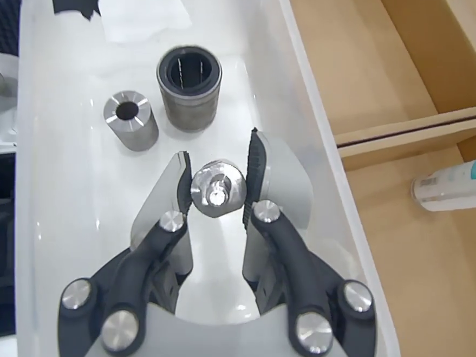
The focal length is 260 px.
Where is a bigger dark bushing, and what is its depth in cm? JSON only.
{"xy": [189, 95], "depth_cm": 20.0}
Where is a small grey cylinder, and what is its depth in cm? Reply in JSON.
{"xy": [131, 121], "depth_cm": 21.2}
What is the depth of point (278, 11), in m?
0.20
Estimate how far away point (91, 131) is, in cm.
25.7
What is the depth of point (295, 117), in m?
0.20
